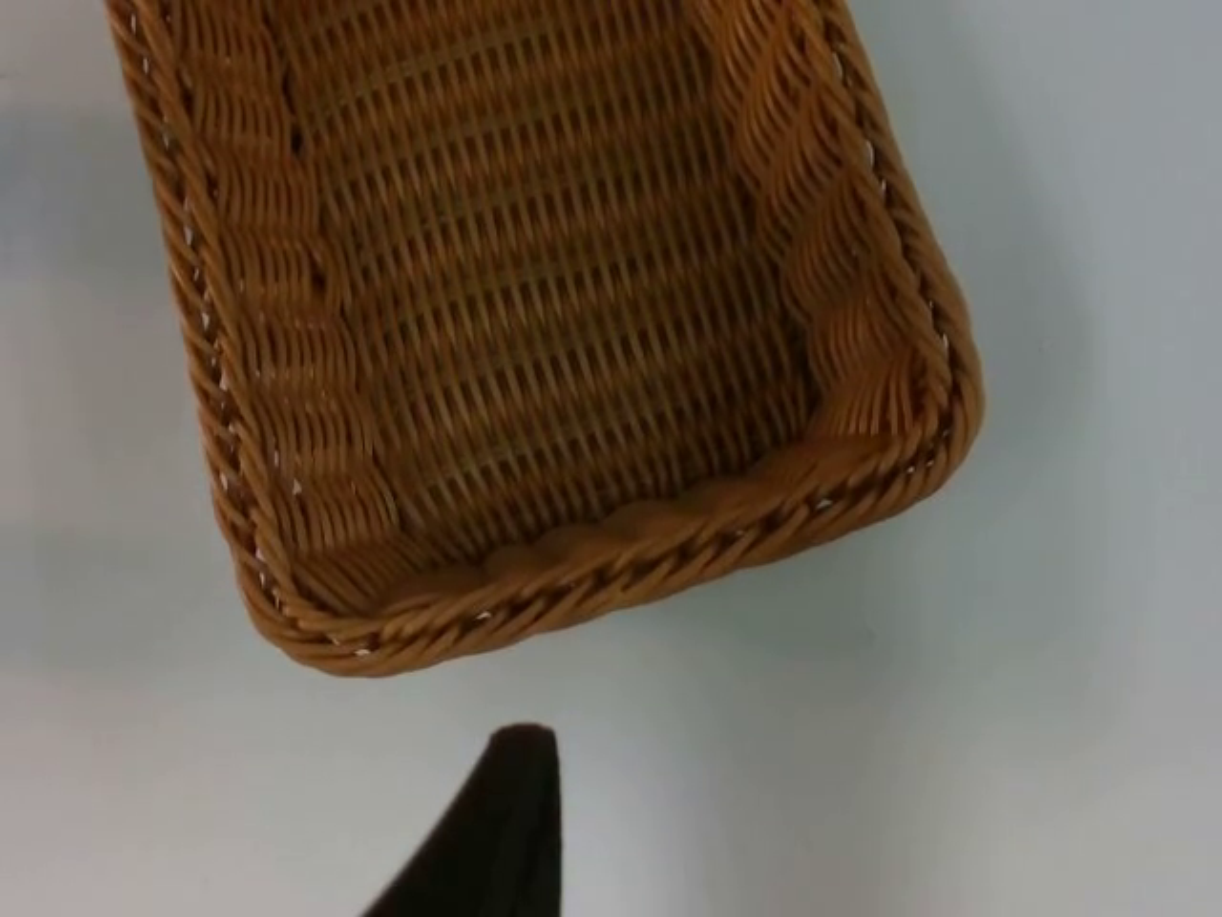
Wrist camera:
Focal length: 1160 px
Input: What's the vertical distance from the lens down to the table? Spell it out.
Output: Thirty-five centimetres
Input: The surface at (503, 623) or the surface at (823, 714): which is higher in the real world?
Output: The surface at (503, 623)
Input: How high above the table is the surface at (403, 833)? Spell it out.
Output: Zero centimetres
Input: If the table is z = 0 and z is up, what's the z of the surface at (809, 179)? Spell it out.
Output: Four centimetres
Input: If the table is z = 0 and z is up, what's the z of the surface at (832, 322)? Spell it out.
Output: Three centimetres
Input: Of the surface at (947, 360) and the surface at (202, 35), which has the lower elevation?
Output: The surface at (202, 35)
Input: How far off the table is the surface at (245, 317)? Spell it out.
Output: Five centimetres
